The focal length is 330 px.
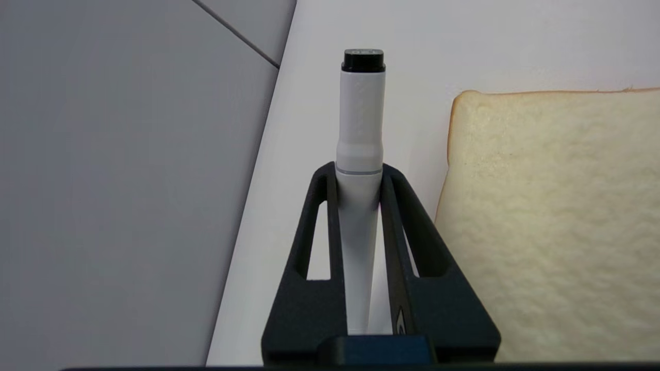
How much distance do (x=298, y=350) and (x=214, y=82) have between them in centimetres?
23.5

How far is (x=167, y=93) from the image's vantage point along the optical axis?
22.3cm

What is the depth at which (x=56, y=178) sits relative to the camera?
0.176 meters

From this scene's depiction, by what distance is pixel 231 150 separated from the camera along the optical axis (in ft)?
0.883

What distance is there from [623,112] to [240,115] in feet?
0.795

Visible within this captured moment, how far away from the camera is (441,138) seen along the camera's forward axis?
0.195 metres

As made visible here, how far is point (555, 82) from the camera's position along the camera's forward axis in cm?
16.7

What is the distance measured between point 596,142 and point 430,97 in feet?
0.316

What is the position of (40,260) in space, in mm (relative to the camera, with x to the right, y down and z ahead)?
(-154, 37, 173)

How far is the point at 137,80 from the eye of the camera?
8.12 inches

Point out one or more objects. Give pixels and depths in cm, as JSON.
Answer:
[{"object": "marker", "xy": [359, 150], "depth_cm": 10.8}, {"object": "bread", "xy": [551, 222], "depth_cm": 13.4}]

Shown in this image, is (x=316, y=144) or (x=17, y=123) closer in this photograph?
(x=17, y=123)

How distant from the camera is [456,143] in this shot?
160 millimetres

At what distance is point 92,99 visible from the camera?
0.187 m

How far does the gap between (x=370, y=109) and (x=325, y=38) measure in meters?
0.206

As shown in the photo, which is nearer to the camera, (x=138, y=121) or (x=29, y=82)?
(x=29, y=82)

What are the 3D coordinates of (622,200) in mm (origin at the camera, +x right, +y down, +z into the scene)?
(106, 4, 122)

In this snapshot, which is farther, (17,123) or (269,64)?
(269,64)
